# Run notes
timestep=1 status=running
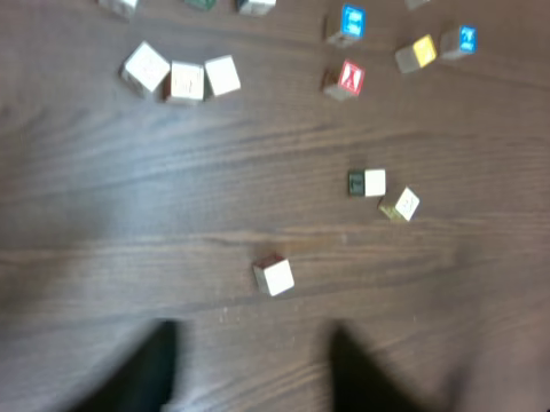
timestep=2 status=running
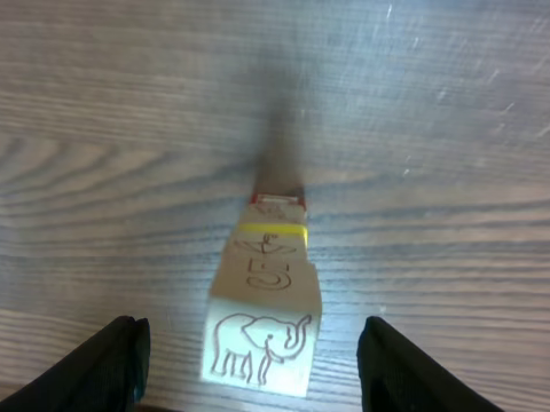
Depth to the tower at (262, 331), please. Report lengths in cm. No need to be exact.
10 cm
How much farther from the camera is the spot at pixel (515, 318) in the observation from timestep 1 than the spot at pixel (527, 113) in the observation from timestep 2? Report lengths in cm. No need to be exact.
47 cm
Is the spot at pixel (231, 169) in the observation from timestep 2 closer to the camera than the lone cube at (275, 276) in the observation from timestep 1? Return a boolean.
true
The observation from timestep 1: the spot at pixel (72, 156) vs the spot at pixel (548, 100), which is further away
the spot at pixel (548, 100)
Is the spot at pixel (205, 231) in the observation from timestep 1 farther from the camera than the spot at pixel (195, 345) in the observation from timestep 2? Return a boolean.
true
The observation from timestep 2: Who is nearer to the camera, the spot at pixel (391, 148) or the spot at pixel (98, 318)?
the spot at pixel (391, 148)
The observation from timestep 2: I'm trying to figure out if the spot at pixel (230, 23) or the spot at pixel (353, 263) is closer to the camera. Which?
the spot at pixel (230, 23)
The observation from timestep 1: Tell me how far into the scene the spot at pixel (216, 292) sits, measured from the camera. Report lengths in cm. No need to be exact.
39 cm
